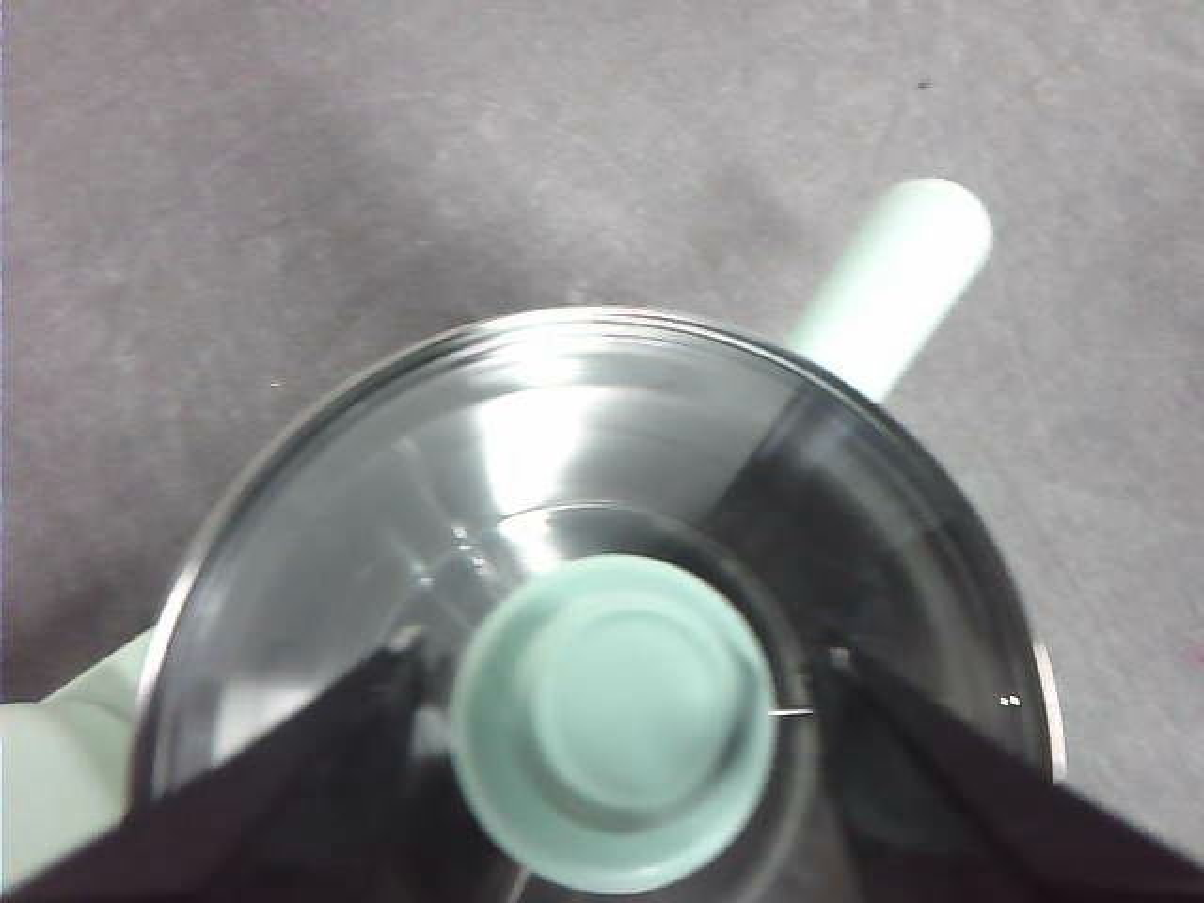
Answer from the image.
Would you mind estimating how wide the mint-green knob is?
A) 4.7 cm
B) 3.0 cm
A) 4.7 cm

